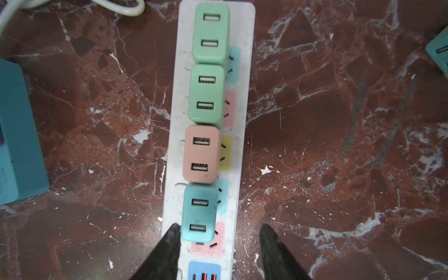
To land the fingertips on the white power strip, translate the gripper 3.0 cm right, 11.0 cm up and 12.8 cm forward.
The distance separating the teal plug from the fingertips is 2.8 cm.
